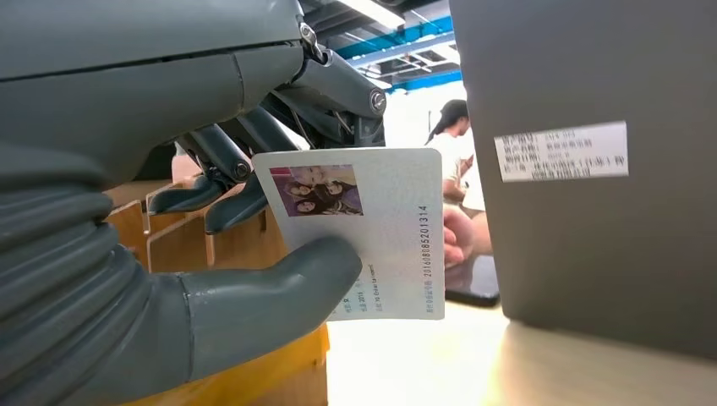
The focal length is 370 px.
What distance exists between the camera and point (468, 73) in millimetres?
201
